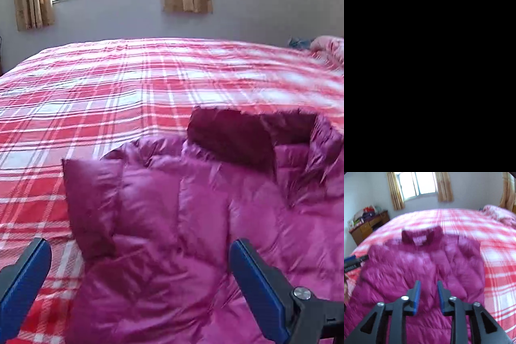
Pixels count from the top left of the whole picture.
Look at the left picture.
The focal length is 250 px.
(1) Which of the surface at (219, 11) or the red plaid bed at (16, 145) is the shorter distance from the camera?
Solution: The red plaid bed at (16, 145).
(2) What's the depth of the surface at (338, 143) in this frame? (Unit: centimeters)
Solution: Approx. 23.1 centimeters.
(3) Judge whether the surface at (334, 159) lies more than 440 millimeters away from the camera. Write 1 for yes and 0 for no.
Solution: 0
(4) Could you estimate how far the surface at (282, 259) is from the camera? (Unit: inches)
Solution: Approx. 7.3 inches.
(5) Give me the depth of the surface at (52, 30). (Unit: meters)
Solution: Approx. 1.648 meters.
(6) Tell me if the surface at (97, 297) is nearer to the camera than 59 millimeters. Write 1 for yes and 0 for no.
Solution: 0
